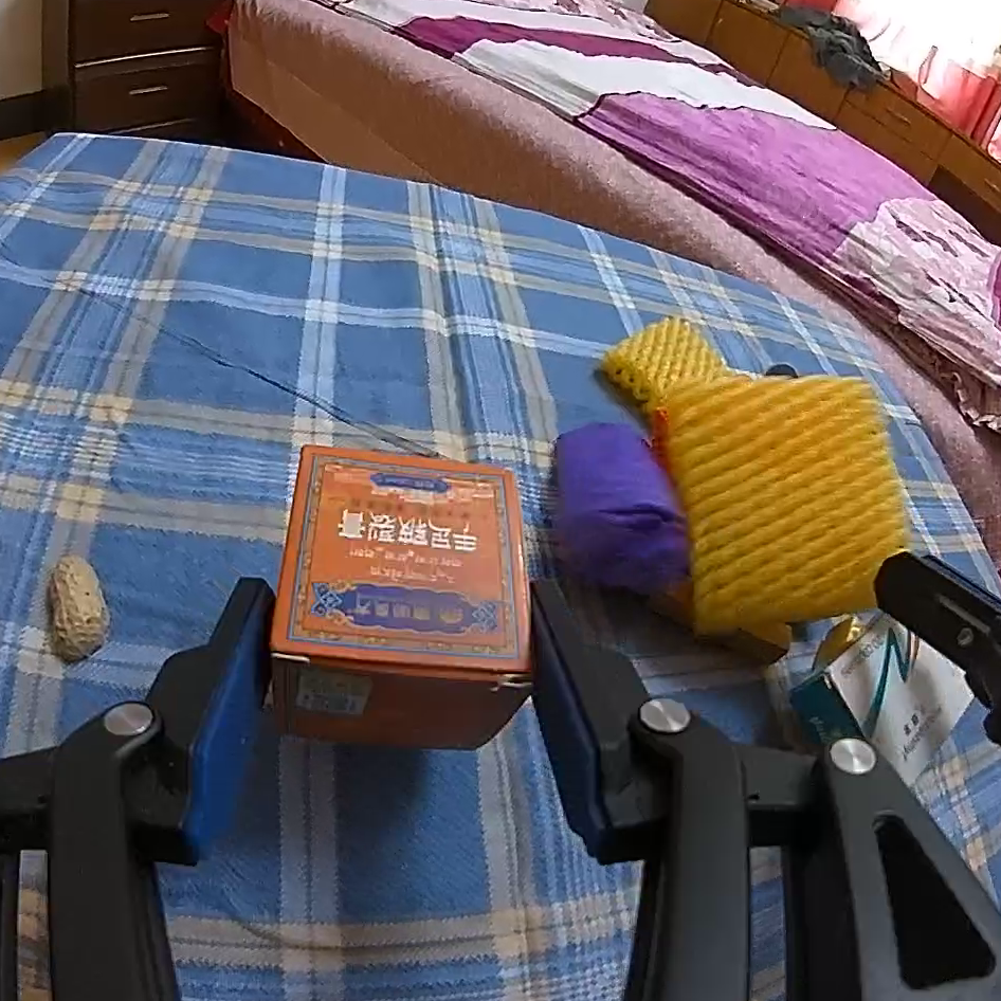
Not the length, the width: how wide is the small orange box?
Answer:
4.3 centimetres.
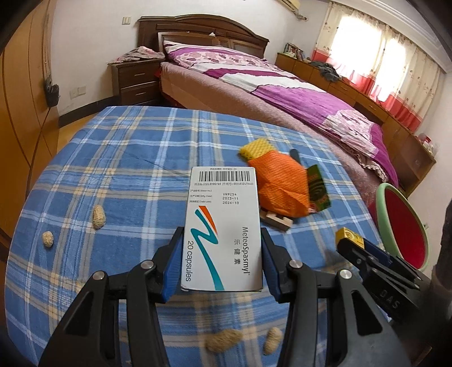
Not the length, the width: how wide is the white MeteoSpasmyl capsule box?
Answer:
4.8 centimetres.
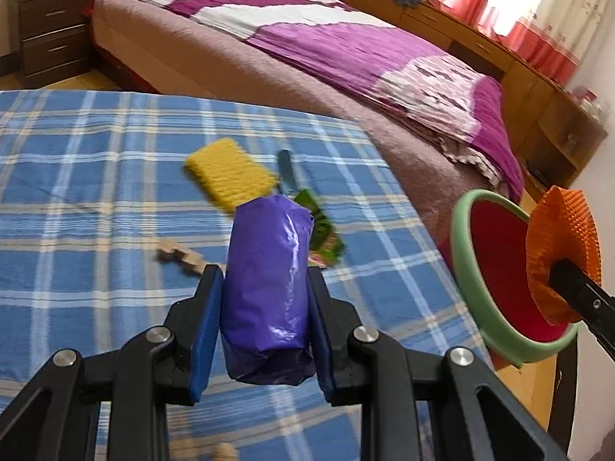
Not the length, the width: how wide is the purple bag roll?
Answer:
2.9 centimetres.
